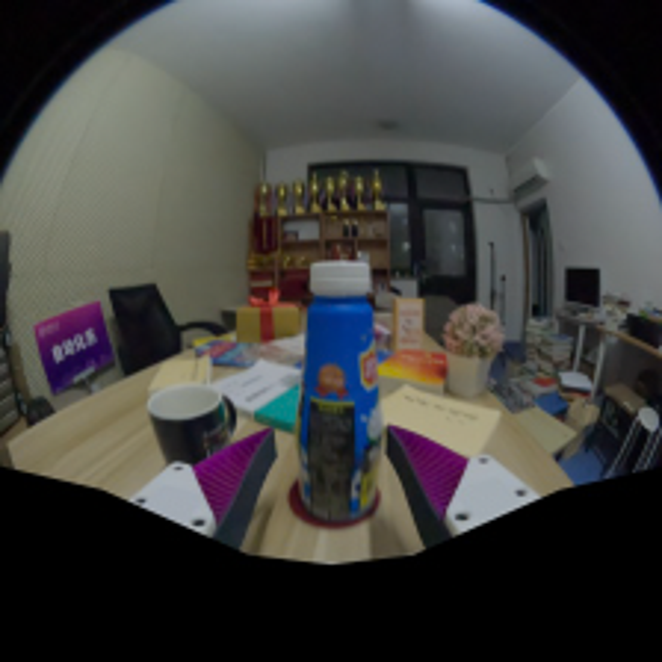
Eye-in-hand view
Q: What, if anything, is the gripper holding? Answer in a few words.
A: Nothing
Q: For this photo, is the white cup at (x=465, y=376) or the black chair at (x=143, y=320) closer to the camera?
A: white cup
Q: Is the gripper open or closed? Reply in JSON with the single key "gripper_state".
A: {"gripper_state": "open"}
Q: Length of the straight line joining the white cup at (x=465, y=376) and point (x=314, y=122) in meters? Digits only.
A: 3.55
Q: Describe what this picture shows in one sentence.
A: A fisheye view of an office shows a wooden table with a blue bottle, a dark mug, papers and a pot of pink flowers, with a shelf topped by gold trophies in the background.
